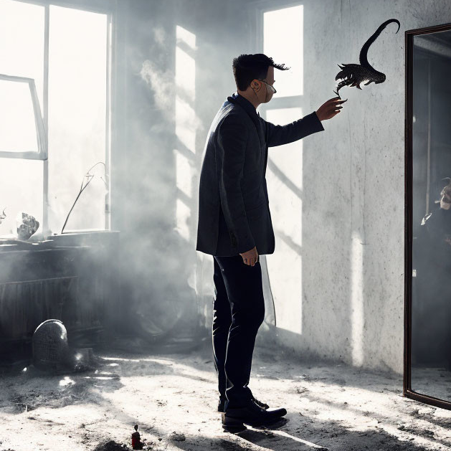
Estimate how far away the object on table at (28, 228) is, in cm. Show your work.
Opposite edges: (24, 212), (24, 241)
Physical size ≈ 19.2 cm
Size in pixels = 241 − 212 = 29 px
Focal length ≈ 620 px
Distance = focal length × physical size / size in pixels = 620 × 19.2 / 29 = 410.5 cm
